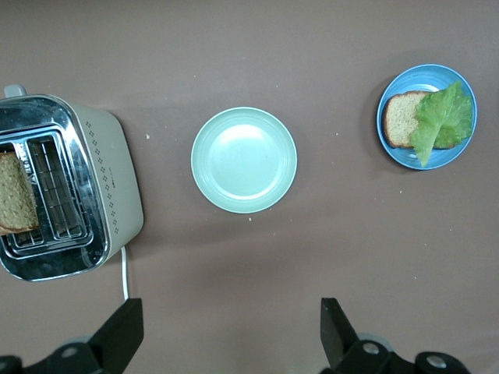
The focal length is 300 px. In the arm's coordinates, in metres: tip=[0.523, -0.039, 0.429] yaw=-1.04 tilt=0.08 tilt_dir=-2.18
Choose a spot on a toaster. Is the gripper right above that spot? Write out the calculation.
Toaster: at (70, 146)
Going straight down, the gripper lands at: (239, 186)
Gap right in the image ≈ -0.218 m
Gap up in the image ≈ 0.086 m
Image right, in the arm's axes = (cos(yaw), sin(yaw)) = (cos(-1.04), sin(-1.04)) = (0.506, -0.862)
Image up, in the arm's axes = (-sin(yaw), cos(yaw)) = (0.862, 0.506)
Move = gap right × image right + gap up × image up = -0.218 × (0.506, -0.862) + 0.086 × (0.862, 0.506) = (-0.036, 0.231) m
Goal = tip + move = (0.523, -0.039) + (-0.036, 0.231) = (0.487, 0.192) m
Length of the move = √((-0.036)² + 0.231²) = 0.234 m
Lined up (within 0.02 m)? 0.234 ≥ 0.02, so no
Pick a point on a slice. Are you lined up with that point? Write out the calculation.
Slice: at (18, 212)
Going straight down, the gripper lands at: (239, 186)
Gap right in the image ≈ -0.289 m
Gap up in the image ≈ 0.002 m
Image right, in the arm's axes = (cos(yaw), sin(yaw)) = (cos(-1.04), sin(-1.04)) = (0.506, -0.862)
Image up, in the arm's axes = (-sin(yaw), cos(yaw)) = (0.862, 0.506)
Move = gap right × image right + gap up × image up = -0.289 × (0.506, -0.862) + 0.002 × (0.862, 0.506) = (-0.145, 0.250) m
Goal = tip + move = (0.523, -0.039) + (-0.145, 0.250) = (0.378, 0.211) m
Length of the move = √((-0.145)² + 0.250²) = 0.289 m
Lined up (within 0.02 m)? 0.289 ≥ 0.02, so no
